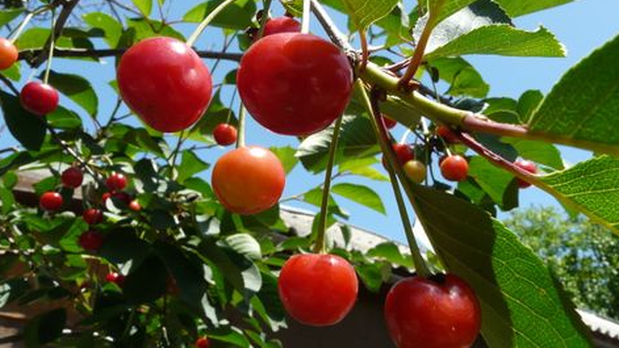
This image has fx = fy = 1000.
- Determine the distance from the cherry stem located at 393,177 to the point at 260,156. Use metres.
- 0.033 metres
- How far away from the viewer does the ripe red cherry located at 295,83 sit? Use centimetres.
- 16.7 centimetres
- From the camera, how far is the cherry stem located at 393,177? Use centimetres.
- 19.0 centimetres
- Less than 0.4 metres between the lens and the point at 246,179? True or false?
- true
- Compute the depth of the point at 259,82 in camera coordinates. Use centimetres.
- 16.9 centimetres
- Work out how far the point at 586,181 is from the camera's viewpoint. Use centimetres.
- 18.0 centimetres
